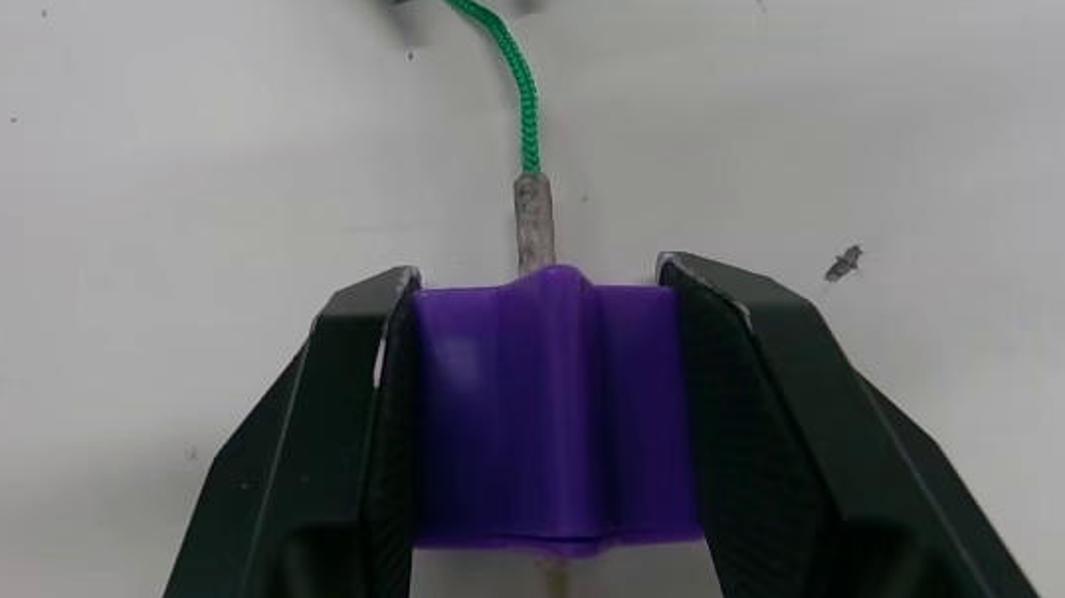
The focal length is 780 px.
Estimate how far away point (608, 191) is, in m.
0.109
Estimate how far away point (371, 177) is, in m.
0.112
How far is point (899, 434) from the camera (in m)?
0.063
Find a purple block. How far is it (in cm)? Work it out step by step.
Location: (553, 406)
Endpoints: (559, 266), (559, 557)
Apparent size = 557 - 266 = 291 px
Actual size ~ 3.0 cm
Depth = focal length * actual size / apparent size = 780 * 3.0 / 291 = 8.0 cm
